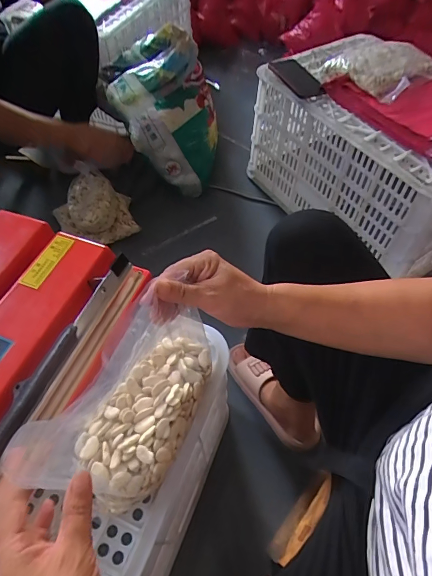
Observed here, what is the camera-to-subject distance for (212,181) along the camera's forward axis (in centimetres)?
116.9

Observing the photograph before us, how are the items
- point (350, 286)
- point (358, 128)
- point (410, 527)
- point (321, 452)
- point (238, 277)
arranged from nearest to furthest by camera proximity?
point (410, 527)
point (238, 277)
point (350, 286)
point (321, 452)
point (358, 128)

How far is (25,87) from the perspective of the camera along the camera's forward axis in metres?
1.032

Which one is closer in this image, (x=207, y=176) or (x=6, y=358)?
(x=6, y=358)

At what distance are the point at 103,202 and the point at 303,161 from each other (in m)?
0.546

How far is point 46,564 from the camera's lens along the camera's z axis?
24.8cm

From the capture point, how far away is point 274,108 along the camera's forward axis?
1.075m

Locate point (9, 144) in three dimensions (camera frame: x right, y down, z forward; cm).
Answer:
(-60.6, -42.1, 109.9)

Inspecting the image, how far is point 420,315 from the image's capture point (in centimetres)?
37.0

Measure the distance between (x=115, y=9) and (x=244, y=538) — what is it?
4.637 ft

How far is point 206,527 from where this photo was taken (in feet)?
2.339

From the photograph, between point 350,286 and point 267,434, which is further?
point 267,434

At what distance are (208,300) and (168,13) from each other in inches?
49.17

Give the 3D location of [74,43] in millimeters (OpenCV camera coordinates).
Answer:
(-359, -619, 946)

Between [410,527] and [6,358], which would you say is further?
[6,358]

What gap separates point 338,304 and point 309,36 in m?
1.568

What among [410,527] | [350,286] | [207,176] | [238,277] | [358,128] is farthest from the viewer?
[207,176]

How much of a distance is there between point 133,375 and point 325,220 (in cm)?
32.0

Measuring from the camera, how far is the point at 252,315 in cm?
37.3

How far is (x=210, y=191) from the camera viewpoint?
46.44 inches

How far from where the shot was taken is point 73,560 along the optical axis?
252mm

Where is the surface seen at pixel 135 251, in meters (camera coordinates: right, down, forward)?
(-0.218, -0.097, 1.009)

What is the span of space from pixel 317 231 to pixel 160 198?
0.738 metres
